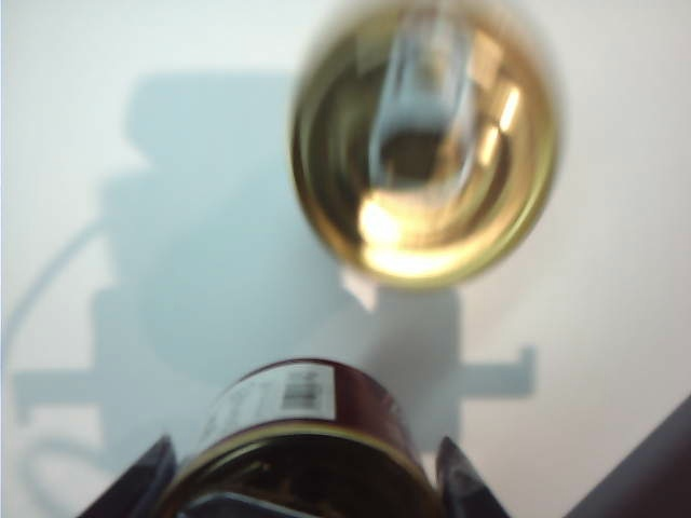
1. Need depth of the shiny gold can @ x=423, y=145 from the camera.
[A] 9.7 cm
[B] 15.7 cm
A
